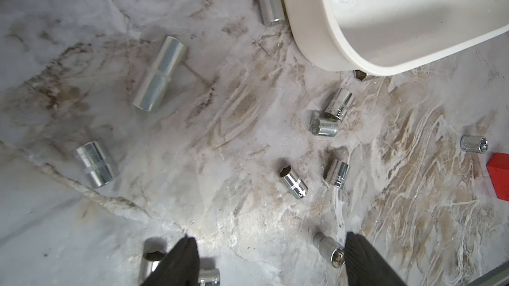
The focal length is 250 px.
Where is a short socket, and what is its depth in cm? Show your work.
Position in the image: (289, 178)
Endpoints: (282, 169), (304, 196)
Size in the image = √((304 - 282)² + (196 - 169)²) = 35 px
Physical size ≈ 2.7 cm
Distance = focal length × physical size / size in the image = 250 × 2.7 / 35 = 19.3 cm
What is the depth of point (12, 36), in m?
0.137
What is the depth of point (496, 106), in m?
0.344
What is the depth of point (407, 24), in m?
0.264
